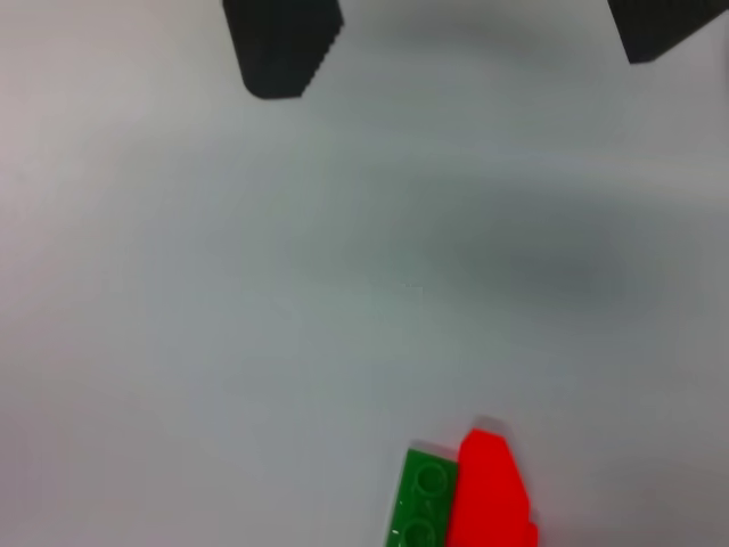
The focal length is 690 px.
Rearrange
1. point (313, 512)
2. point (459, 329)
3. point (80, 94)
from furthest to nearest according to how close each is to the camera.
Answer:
point (80, 94) > point (459, 329) > point (313, 512)

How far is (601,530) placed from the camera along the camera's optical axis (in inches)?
7.83

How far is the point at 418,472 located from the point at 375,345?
45 millimetres

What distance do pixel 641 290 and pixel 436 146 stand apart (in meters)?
0.090

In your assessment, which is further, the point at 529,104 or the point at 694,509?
the point at 529,104

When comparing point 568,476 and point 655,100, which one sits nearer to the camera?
point 568,476

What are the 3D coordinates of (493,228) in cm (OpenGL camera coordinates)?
(4.4, 1.8, -24.6)

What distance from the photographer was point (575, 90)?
0.922 ft

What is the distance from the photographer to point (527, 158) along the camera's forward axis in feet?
0.861

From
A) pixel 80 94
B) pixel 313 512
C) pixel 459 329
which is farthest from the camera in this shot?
pixel 80 94

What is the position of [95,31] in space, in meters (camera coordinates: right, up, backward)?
(-0.109, 0.097, -0.275)

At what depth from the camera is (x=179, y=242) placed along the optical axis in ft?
0.766

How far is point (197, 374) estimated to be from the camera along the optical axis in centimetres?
21.1

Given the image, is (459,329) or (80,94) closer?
(459,329)

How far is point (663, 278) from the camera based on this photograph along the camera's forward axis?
9.51 inches

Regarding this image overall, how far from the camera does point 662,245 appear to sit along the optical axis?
9.77 inches

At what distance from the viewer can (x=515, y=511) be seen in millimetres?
186

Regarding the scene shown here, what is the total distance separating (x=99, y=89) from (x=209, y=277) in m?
0.092

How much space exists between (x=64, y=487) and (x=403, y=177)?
14.9cm

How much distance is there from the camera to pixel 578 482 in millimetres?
205

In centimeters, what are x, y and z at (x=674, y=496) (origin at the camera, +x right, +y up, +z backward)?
(8.9, -6.4, -20.5)

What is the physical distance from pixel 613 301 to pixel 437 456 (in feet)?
0.272
